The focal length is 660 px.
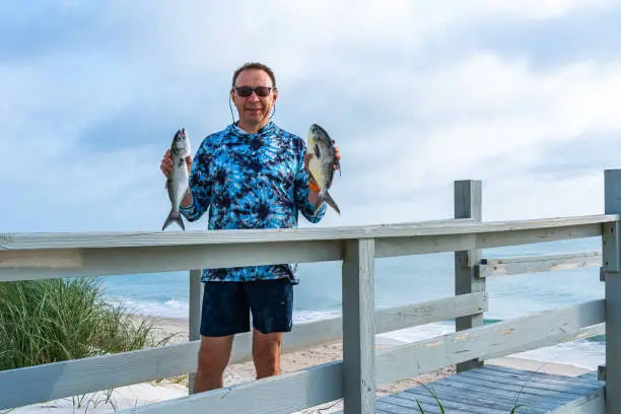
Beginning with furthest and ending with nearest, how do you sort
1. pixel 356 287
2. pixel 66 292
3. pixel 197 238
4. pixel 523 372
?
pixel 66 292 > pixel 523 372 > pixel 356 287 > pixel 197 238

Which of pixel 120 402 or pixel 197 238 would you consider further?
pixel 120 402

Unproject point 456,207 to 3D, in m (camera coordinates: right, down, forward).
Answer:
(1.28, 0.00, 5.83)

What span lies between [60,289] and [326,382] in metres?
4.95

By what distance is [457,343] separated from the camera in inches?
131

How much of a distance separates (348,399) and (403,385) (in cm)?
590

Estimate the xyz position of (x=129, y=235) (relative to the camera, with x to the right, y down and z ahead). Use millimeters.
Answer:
(-558, 89, 2047)

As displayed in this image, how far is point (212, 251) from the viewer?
2344mm

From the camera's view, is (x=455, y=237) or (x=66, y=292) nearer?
(x=455, y=237)

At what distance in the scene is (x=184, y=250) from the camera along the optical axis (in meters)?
2.26

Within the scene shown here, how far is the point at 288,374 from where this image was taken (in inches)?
102

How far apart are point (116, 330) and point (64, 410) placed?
5.81 feet

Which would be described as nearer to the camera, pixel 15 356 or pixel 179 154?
pixel 179 154

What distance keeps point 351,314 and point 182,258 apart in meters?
0.80

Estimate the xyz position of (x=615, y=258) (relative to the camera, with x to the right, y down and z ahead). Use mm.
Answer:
(2083, 350, 4543)

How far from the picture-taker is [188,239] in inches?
86.5

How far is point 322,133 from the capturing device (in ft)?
9.39

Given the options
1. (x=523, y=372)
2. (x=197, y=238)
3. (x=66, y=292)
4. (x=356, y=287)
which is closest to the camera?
(x=197, y=238)

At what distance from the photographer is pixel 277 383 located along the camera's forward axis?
2551mm

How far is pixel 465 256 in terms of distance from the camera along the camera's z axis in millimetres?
5688

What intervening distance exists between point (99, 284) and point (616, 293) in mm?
5347

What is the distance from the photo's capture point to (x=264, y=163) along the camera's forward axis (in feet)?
11.2

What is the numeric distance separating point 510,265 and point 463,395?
1.70 meters
